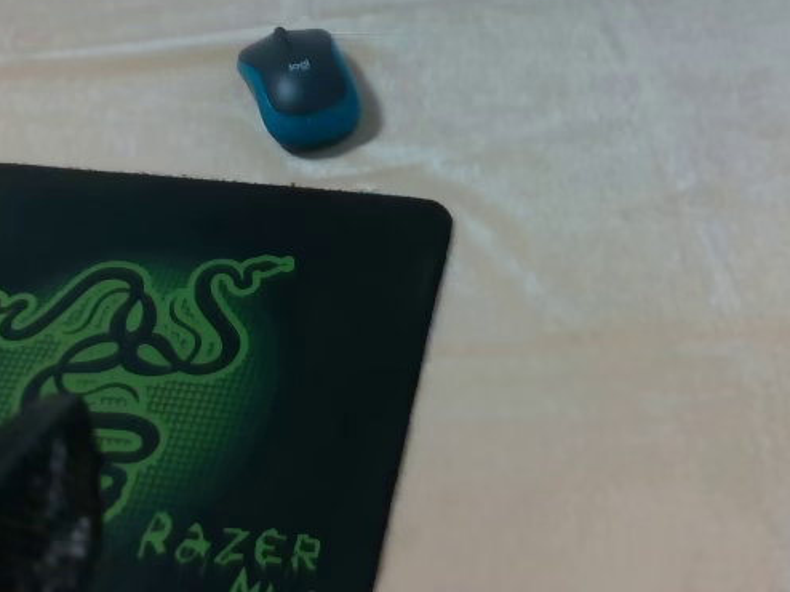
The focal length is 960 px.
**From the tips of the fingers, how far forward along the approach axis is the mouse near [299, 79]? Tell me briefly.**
The along-axis distance from the fingertips to the mouse near [299, 79] works out to 399 mm.

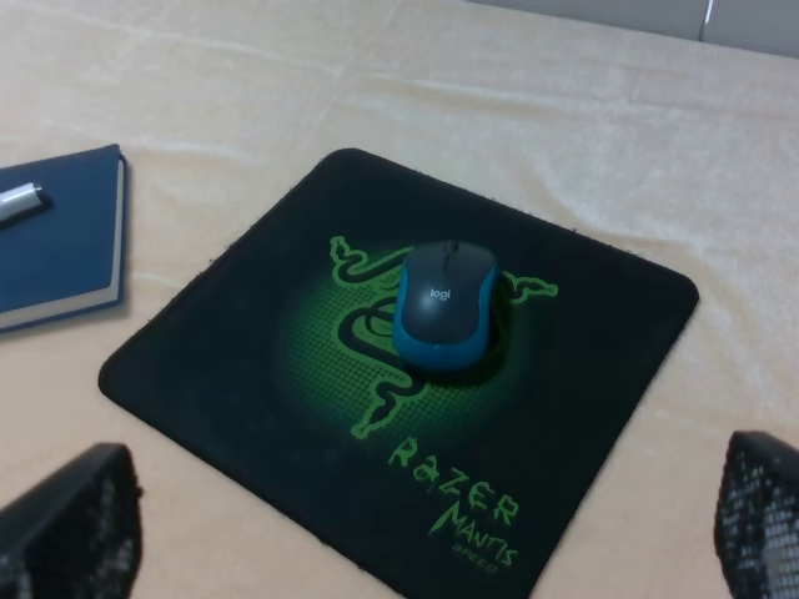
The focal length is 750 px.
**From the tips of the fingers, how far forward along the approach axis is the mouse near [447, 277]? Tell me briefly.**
The along-axis distance from the fingertips to the mouse near [447, 277] works out to 301 mm.

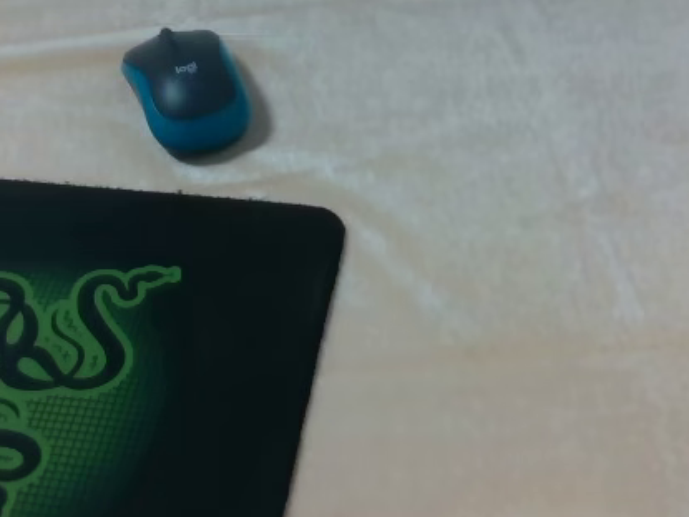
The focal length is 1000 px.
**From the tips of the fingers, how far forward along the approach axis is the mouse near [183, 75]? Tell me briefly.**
The along-axis distance from the fingertips to the mouse near [183, 75] works out to 402 mm.

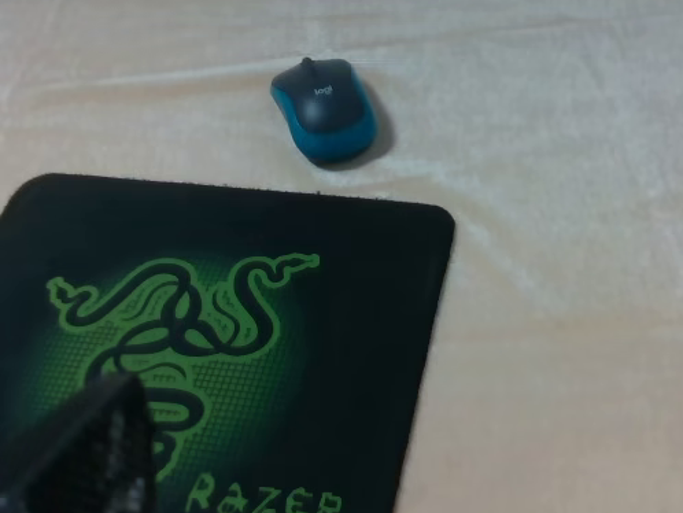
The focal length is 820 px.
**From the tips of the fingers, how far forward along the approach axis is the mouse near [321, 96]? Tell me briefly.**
The along-axis distance from the fingertips to the mouse near [321, 96] works out to 402 mm.

